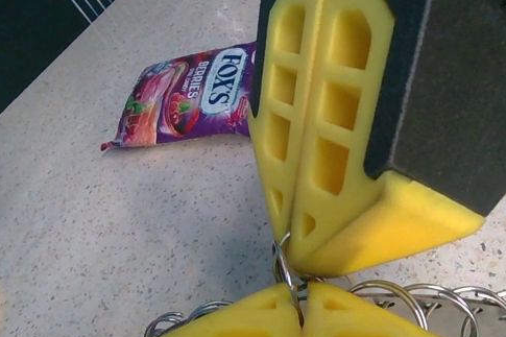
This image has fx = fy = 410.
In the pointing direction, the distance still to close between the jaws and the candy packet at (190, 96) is 12 in.
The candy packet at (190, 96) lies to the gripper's left.
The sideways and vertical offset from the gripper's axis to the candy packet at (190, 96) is 4 in to the left and 2 in down.
